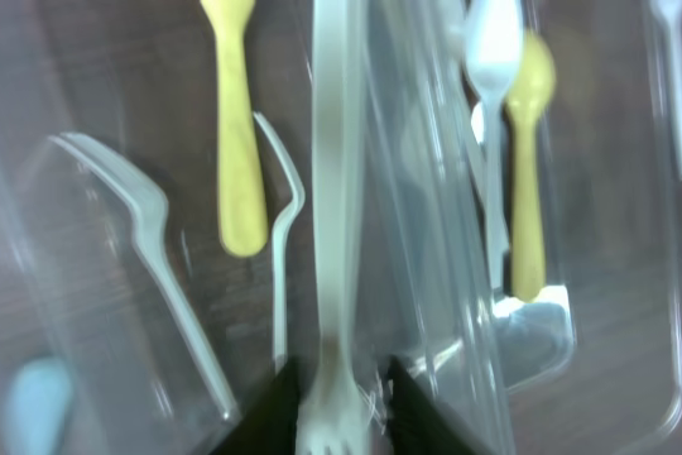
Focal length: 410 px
How far past the fingertips, in the pointing direction, is the white utensil seen at (673, 37)? Round it. Answer: 23 cm
how far is the white utensil seen at (673, 37) off the gripper centerline, left or right? Round it. Answer: right: 22 cm
